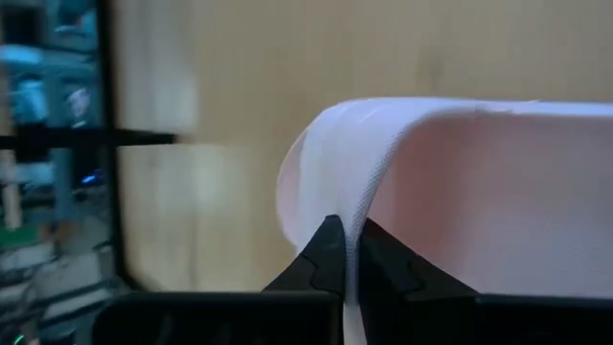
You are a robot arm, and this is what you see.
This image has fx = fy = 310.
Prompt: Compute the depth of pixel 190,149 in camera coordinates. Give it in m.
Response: ~0.322 meters.

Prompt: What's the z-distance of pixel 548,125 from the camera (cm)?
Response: ~11.4 centimeters.

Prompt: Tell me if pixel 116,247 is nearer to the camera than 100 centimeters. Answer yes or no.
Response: Yes.

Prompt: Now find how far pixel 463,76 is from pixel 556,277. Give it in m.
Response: ~0.092 meters.

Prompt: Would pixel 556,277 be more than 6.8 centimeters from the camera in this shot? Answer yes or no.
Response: Yes.

